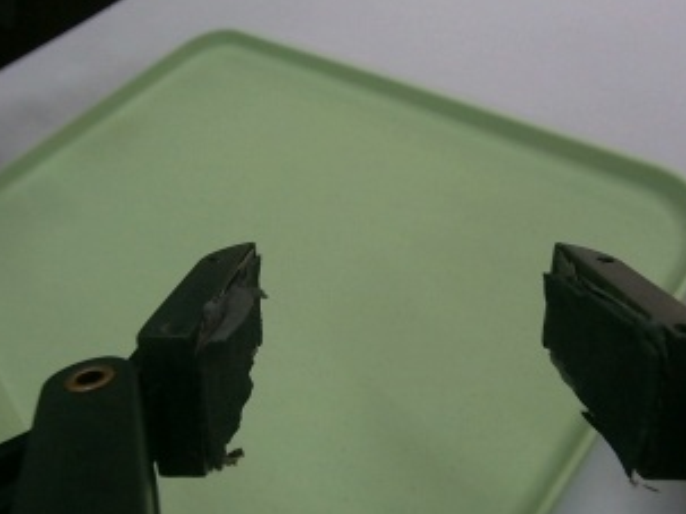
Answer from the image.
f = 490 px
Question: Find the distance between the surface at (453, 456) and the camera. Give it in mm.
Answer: 172 mm

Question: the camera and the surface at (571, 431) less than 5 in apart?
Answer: no

